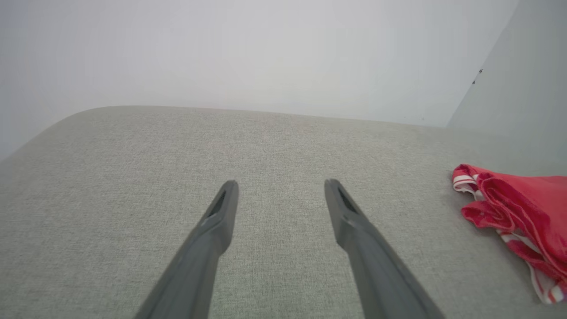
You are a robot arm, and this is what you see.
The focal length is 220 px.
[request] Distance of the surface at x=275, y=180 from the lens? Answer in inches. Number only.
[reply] 10.3
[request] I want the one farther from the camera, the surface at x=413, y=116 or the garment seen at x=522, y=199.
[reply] surface at x=413, y=116
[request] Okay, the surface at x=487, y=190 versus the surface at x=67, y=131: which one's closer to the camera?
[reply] surface at x=487, y=190
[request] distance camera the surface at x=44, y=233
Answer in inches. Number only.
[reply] 7.3
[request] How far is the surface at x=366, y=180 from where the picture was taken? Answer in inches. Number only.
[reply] 10.9
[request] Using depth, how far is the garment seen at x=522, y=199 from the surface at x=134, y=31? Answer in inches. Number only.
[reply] 28.8
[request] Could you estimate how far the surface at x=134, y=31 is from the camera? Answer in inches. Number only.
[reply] 19.1
